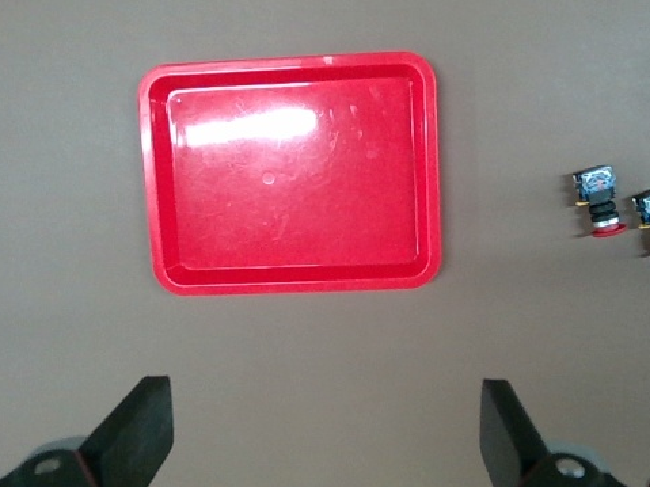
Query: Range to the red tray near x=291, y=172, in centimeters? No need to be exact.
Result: 62cm
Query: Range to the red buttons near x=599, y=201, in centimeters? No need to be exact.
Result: 59cm
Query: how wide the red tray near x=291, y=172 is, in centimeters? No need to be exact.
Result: 33cm
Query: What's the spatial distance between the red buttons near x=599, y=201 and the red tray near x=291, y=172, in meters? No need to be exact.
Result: 0.35m
